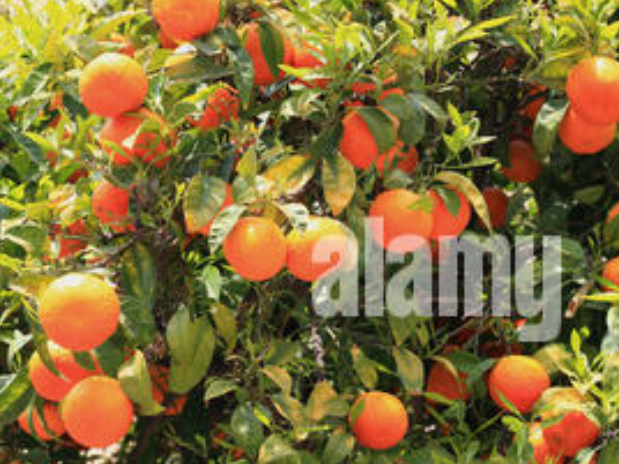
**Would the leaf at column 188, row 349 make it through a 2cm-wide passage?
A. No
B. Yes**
A

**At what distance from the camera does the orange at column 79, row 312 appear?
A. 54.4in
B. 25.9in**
A

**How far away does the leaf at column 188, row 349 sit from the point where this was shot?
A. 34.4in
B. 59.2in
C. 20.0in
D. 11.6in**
B

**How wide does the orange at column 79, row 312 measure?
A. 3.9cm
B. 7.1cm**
B

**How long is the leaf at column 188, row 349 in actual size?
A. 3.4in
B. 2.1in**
A

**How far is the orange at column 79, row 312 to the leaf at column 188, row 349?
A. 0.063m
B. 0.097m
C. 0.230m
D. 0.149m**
D

